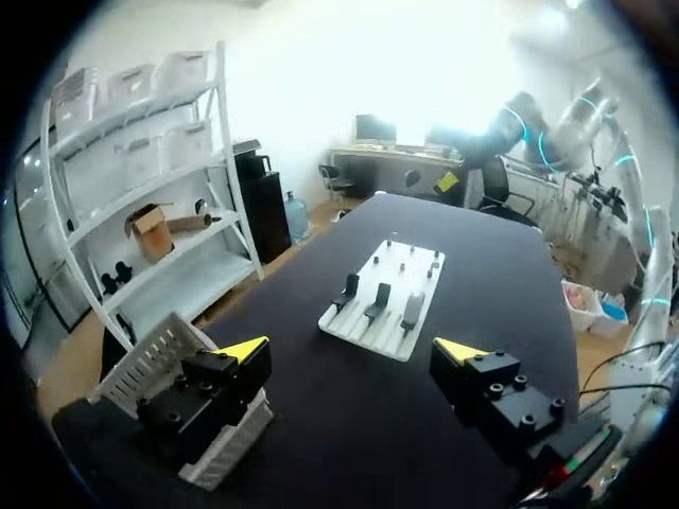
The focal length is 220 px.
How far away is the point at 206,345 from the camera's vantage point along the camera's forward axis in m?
0.227

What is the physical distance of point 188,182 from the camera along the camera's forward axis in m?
1.289

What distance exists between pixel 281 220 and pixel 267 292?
1.486 m

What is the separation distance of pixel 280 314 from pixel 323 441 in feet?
0.767

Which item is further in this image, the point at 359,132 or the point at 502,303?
the point at 359,132

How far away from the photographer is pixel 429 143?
6.713ft

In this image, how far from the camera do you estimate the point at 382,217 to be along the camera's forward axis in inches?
26.97

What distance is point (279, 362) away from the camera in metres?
0.297

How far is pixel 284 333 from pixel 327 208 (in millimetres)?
2408

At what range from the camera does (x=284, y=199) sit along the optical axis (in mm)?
2132

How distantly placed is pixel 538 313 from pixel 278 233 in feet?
5.985

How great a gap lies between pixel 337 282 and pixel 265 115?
190.9 centimetres

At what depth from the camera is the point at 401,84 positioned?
6.756 feet

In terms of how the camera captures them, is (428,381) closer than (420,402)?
No

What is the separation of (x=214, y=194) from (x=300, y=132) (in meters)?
1.114

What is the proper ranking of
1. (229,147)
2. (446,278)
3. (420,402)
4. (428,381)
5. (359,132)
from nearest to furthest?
(420,402) < (428,381) < (446,278) < (229,147) < (359,132)

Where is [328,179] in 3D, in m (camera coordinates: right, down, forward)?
(-0.210, -0.794, 2.117)

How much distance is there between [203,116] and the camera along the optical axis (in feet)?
3.775

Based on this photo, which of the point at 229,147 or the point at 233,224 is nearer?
the point at 229,147

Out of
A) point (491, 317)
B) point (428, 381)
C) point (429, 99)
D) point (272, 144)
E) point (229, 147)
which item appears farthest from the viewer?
point (429, 99)

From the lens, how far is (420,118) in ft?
7.181

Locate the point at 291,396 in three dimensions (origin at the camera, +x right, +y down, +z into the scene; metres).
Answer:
(-0.078, 0.182, 0.251)

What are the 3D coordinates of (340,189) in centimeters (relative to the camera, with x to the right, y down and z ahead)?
(-9.6, -70.5, 216.5)
